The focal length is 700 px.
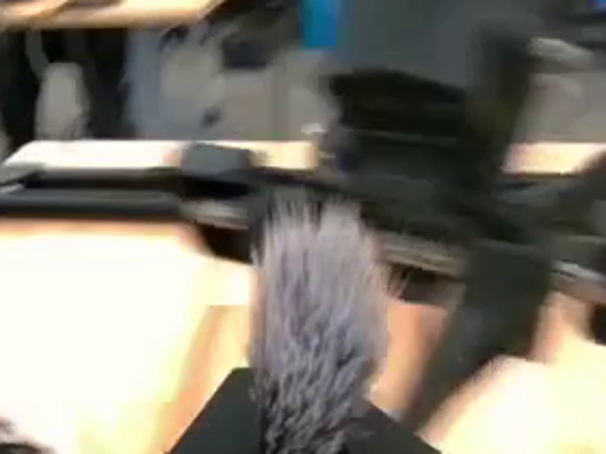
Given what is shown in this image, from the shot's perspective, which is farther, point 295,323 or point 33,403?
point 33,403

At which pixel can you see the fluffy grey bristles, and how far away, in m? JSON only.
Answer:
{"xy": [312, 353], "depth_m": 0.089}

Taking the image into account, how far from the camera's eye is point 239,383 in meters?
0.097

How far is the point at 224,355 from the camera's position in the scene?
0.442 metres

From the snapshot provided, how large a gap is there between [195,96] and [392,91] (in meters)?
2.528

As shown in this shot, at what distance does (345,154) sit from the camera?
24.3 cm

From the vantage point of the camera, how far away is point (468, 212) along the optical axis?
0.760ft

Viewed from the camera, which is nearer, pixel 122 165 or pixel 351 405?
pixel 351 405

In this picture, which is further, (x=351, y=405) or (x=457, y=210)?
(x=457, y=210)

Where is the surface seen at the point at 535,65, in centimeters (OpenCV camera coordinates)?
(6.7, -4.6, 21.7)

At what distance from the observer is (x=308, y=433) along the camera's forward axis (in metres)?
0.084

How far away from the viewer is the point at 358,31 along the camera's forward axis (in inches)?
8.23

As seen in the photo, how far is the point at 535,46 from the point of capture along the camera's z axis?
20.6 centimetres

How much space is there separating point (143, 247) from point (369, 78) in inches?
15.23

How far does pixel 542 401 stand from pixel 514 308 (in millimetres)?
214

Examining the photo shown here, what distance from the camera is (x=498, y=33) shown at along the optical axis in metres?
0.199

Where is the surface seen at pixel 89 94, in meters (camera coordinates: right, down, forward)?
(-0.642, -0.398, 2.077)

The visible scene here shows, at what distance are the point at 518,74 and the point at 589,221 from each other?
0.155 feet
